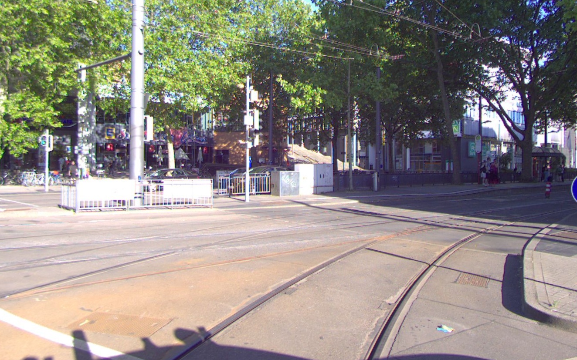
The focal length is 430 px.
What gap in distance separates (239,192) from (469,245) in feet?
38.6

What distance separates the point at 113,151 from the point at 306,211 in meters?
51.7

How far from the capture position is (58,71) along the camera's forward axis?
2980cm

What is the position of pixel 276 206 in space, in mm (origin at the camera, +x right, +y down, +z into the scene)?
(-393, 842, 14122)

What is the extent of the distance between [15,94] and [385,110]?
42946 mm

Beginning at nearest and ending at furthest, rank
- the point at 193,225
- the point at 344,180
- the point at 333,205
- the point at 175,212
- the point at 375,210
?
the point at 193,225 → the point at 175,212 → the point at 375,210 → the point at 333,205 → the point at 344,180

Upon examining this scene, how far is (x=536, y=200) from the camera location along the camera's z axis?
17.7 meters

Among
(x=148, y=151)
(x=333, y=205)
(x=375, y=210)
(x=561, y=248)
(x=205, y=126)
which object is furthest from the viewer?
(x=205, y=126)

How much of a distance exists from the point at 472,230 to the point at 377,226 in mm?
2012

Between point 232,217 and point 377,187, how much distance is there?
41.7ft

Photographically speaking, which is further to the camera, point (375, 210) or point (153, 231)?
point (375, 210)

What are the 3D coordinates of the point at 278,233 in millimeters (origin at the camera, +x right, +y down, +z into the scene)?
(-219, 1058, 8839)

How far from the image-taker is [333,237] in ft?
28.3

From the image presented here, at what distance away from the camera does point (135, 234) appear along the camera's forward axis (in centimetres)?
864

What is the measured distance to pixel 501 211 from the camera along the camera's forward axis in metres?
13.7

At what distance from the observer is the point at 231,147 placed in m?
67.6

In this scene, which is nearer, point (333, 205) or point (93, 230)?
point (93, 230)

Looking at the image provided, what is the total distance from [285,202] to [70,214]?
717 centimetres

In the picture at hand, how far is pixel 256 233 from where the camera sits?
9031mm

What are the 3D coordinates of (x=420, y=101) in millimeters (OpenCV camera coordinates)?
(14742, -8460, 48436)

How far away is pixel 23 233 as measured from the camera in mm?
8551

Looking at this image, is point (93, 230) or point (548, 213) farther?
point (548, 213)

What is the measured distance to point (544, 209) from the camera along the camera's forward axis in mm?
14473
